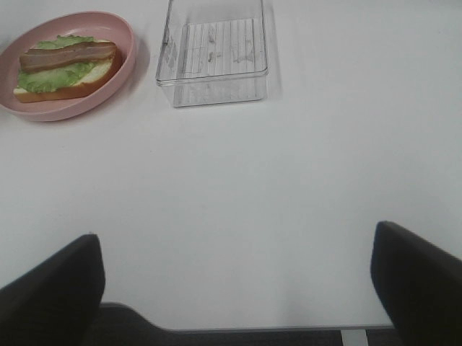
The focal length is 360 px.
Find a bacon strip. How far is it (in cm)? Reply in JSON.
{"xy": [36, 60], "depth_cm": 48.8}
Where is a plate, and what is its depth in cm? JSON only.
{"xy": [103, 25], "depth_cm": 55.0}
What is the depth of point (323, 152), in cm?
38.7
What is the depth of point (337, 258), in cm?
32.2
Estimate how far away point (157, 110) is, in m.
0.46
